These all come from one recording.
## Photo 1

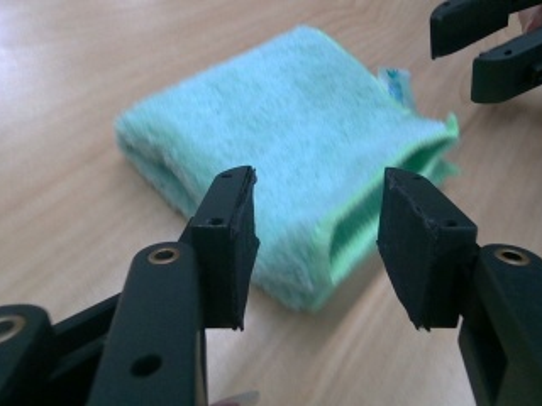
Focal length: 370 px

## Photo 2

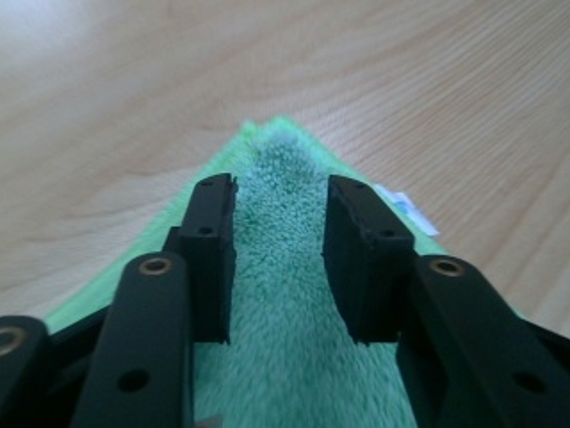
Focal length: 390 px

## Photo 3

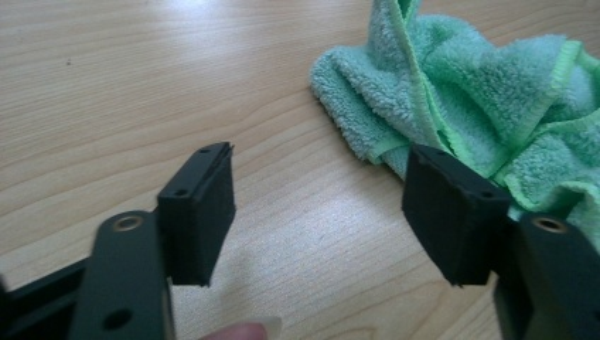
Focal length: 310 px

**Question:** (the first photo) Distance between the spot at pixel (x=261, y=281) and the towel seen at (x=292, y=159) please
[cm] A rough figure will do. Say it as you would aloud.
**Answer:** Six centimetres

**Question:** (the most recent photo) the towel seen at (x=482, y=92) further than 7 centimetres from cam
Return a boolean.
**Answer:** True

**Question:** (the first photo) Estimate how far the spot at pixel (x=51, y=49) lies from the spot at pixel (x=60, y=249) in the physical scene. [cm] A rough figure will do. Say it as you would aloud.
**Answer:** Fourteen centimetres

